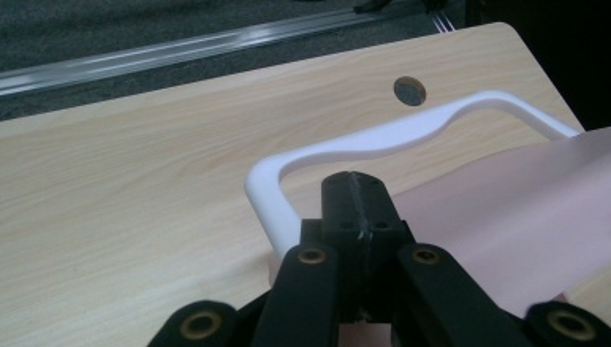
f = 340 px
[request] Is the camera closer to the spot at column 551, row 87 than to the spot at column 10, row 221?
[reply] No.
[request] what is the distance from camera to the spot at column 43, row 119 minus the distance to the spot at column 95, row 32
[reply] -816 millimetres.
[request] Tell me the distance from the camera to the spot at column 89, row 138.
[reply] 381 millimetres.
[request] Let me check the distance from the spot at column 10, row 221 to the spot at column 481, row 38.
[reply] 655 millimetres.
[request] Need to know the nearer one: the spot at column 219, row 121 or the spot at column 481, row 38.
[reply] The spot at column 219, row 121.
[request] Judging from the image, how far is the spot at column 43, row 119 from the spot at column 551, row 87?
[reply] 691 millimetres.
